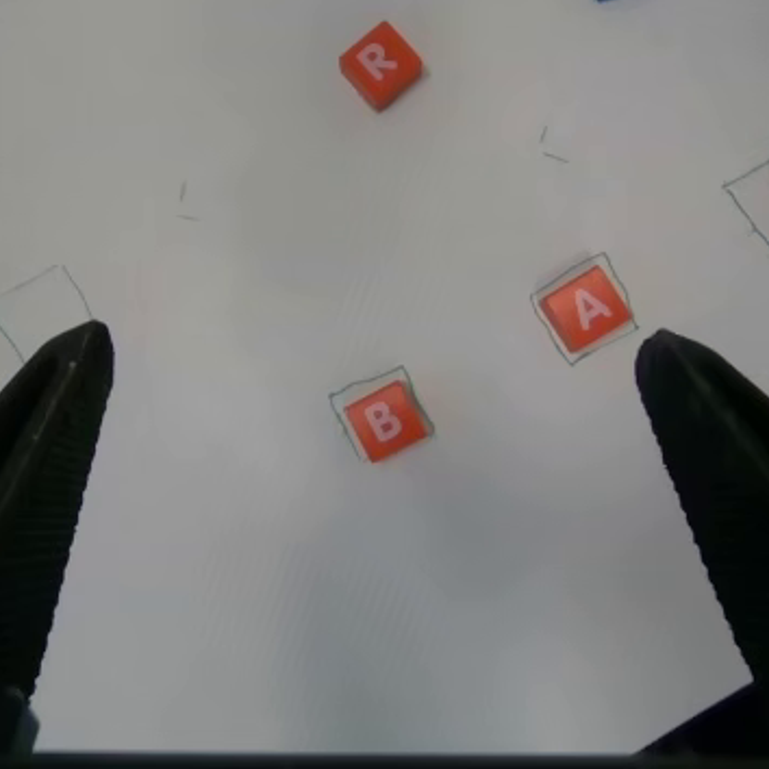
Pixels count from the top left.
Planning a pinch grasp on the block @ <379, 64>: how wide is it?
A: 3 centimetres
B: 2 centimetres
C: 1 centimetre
A
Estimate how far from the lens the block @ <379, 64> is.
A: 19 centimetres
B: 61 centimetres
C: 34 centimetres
C
